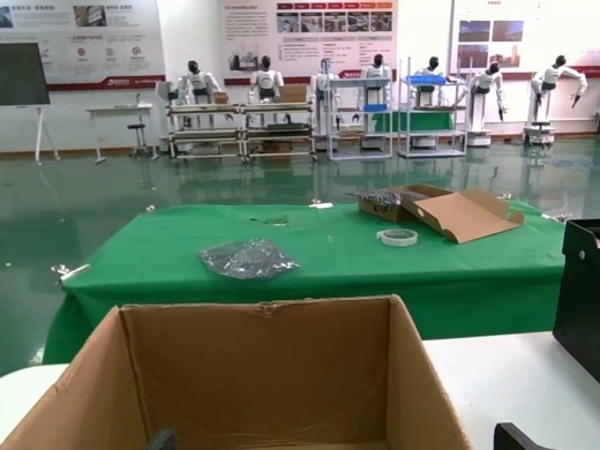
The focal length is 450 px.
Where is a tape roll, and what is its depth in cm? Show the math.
Location: (398, 235)
Opposite edges: (377, 238), (418, 238)
Apparent span = 418 - 377 = 41 px
True span ≈ 9.3 cm
Distance from the camera = focal length * true span / apparent span = 450 * 9.3 / 41 = 102.1 cm
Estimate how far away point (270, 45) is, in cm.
712.6
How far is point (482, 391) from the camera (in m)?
0.515
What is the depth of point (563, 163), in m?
5.778
